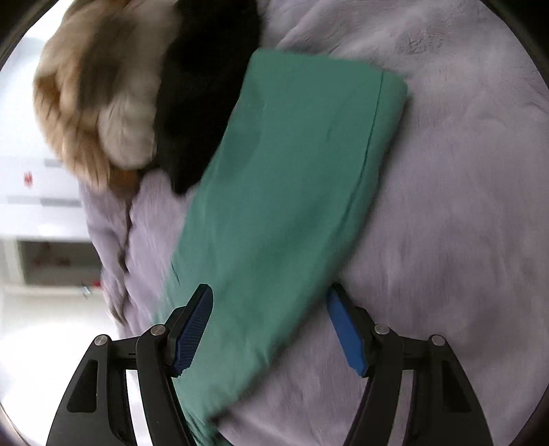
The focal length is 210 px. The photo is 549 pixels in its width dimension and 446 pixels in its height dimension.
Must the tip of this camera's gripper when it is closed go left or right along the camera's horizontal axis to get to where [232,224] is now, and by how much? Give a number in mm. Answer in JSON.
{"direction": "left", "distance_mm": 30}

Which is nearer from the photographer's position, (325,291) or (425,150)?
(425,150)

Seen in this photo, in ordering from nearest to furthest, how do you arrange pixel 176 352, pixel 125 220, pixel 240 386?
pixel 176 352 < pixel 240 386 < pixel 125 220

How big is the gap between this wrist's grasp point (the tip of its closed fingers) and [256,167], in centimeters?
8.4

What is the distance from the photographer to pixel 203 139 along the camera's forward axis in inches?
7.16

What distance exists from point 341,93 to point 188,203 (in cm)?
19.0

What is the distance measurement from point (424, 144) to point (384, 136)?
21 mm

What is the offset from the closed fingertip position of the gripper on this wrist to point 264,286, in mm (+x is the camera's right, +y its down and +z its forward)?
(-5, -1, 6)

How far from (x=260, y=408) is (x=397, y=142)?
8.23 inches

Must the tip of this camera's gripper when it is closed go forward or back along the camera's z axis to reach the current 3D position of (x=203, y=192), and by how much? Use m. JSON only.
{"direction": "forward", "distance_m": 0.065}

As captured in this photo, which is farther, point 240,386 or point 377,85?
point 240,386

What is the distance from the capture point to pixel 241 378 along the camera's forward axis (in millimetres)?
147

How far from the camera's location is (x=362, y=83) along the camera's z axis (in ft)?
0.28

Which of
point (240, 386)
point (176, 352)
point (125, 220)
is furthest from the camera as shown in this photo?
point (125, 220)

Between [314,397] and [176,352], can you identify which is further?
[314,397]

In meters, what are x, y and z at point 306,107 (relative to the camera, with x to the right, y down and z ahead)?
(0.022, -0.077, 0.113)

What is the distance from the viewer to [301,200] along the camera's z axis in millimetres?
116

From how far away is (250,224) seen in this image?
0.14m

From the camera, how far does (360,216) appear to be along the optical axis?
0.10 m

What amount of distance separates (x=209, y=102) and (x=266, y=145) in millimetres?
82

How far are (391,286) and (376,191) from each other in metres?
0.05

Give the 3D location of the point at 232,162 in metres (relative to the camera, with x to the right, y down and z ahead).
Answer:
(-0.031, -0.058, 0.164)

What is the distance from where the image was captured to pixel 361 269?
96 mm

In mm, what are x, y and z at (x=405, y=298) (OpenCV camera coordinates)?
(61, 30, 78)

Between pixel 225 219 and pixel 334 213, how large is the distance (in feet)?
0.31

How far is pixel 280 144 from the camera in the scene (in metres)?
0.13

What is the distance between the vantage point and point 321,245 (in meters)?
0.11
